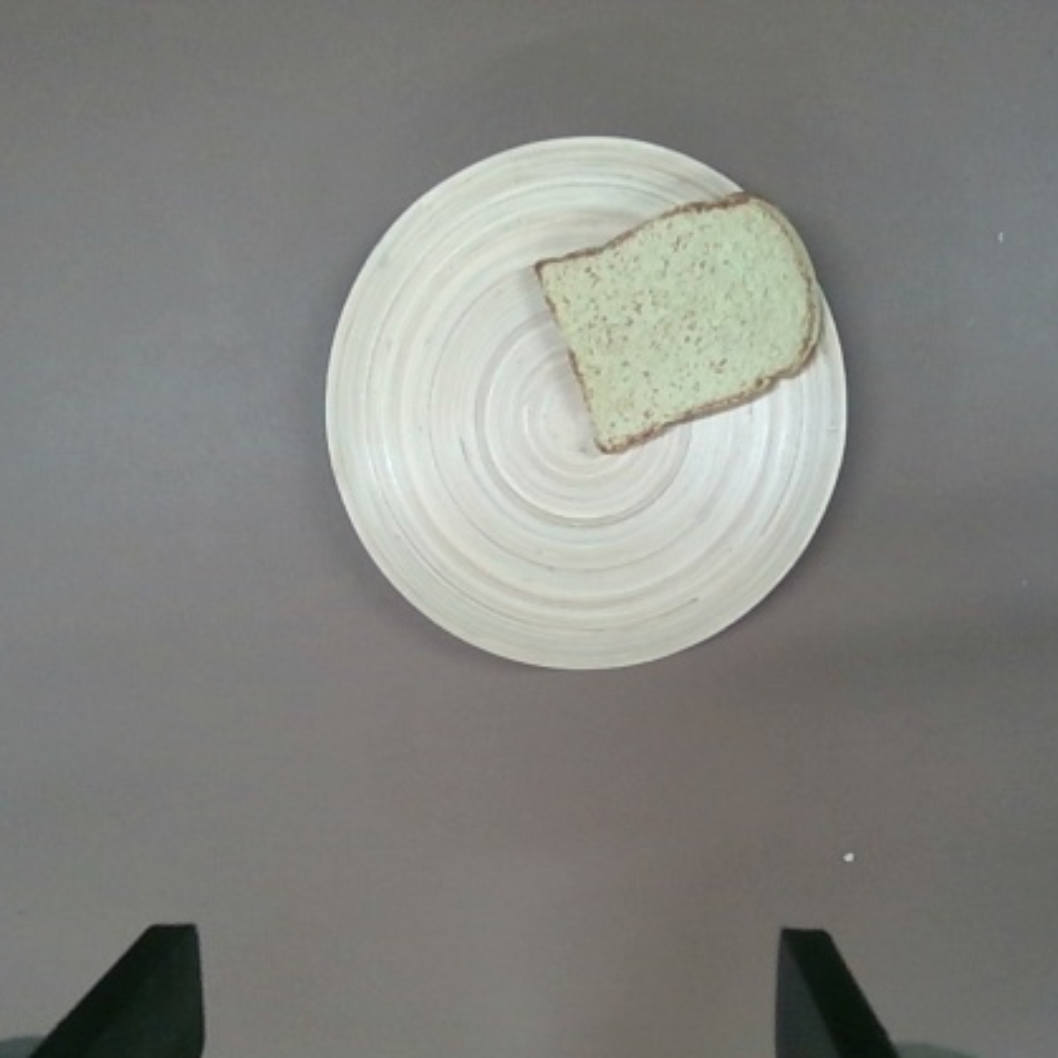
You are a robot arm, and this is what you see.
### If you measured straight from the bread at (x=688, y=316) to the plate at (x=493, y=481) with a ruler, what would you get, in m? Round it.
roughly 0.15 meters

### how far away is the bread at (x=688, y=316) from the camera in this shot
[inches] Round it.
roughly 21 inches

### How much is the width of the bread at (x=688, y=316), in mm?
roughly 141 millimeters

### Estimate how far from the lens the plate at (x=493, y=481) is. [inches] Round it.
roughly 24 inches

